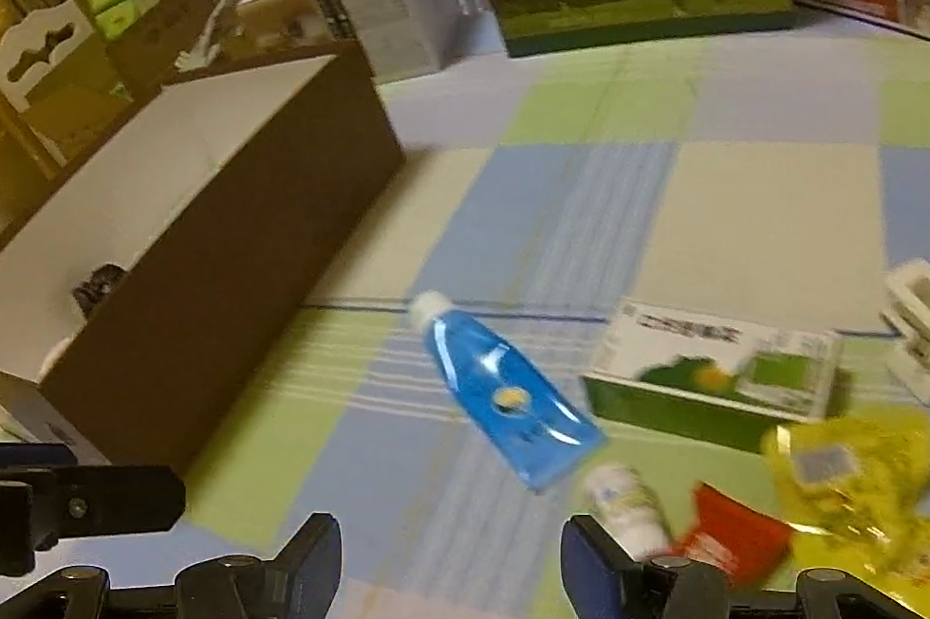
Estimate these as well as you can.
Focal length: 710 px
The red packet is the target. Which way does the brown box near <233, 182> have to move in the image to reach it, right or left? Right.
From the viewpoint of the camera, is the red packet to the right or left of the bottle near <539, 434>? Right.
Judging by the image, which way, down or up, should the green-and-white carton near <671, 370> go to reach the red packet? Down.
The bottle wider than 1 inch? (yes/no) Yes.
